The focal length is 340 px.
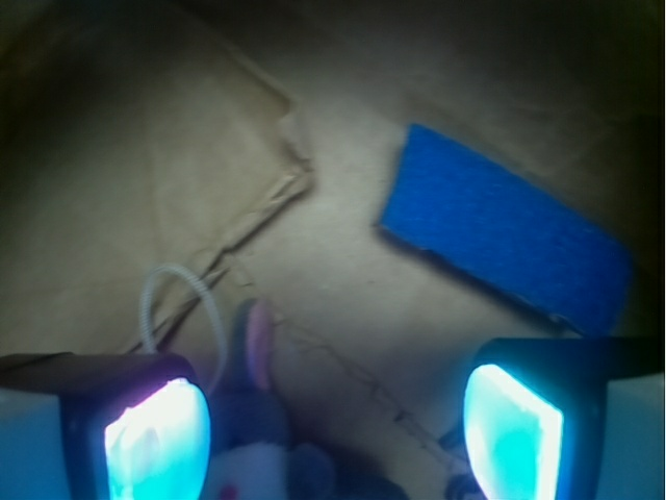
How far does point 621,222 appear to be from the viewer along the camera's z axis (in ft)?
0.30

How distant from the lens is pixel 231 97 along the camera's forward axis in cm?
10.7

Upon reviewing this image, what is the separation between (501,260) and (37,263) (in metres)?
0.14

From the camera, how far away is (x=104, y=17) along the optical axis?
0.367 feet

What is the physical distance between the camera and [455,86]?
9.4cm

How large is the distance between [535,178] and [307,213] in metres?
0.07

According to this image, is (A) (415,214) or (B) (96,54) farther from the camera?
(B) (96,54)

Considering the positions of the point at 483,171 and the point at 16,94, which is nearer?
the point at 483,171

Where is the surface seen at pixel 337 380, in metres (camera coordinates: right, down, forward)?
(0.007, 0.039, 0.107)

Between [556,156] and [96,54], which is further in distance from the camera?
[96,54]

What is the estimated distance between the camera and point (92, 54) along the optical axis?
112mm

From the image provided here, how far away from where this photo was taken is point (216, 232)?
107mm

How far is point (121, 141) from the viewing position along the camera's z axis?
0.360ft

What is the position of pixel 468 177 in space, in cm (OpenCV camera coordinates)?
(3.9, -2.0, 8.7)

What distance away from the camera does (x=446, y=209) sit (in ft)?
0.29

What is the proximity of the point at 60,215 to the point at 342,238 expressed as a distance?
9.4cm

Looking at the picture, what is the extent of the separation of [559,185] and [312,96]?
0.08 m

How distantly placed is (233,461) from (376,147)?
95 mm

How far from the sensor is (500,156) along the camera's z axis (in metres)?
0.10

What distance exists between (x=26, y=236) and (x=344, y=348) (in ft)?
0.37

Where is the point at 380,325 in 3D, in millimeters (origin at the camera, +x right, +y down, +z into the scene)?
(20, 22, 108)
